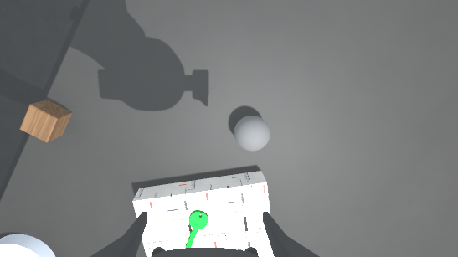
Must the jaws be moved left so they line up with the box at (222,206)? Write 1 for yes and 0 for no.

0

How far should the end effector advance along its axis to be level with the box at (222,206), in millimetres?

111 mm.

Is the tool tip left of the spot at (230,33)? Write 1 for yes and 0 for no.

1

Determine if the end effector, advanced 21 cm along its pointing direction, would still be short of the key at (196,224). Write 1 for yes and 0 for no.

0

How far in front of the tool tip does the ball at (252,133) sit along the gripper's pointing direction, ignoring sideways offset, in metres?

0.101 m.

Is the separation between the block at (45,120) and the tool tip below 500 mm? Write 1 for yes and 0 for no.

1

